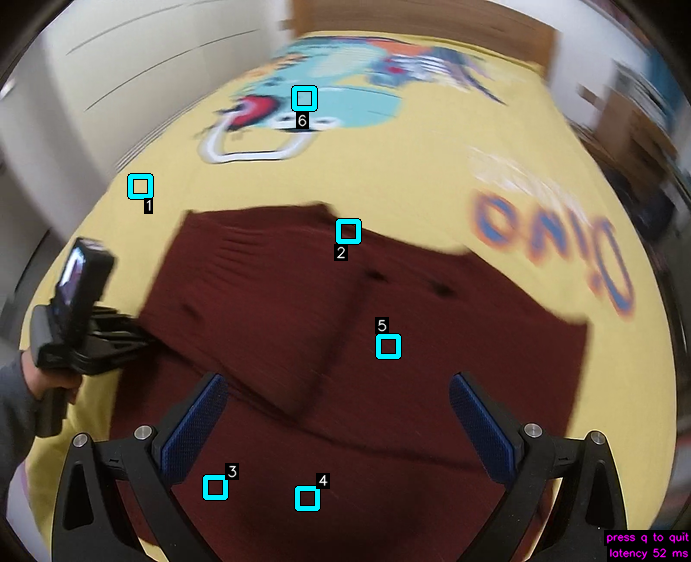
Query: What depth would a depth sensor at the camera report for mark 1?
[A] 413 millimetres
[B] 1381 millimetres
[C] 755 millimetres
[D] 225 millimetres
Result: A
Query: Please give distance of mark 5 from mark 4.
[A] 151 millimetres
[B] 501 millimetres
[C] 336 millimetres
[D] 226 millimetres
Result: A
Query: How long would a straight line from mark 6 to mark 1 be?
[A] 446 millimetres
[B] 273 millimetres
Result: A
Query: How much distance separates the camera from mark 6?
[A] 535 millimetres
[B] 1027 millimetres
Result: A
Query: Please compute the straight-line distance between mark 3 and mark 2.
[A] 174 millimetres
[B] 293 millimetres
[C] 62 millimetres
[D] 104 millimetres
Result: B
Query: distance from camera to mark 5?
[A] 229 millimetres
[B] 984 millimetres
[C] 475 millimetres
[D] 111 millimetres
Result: A
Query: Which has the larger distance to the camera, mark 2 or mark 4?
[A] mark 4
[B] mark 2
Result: B
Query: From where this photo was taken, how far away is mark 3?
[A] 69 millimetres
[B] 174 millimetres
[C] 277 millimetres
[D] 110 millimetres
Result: B
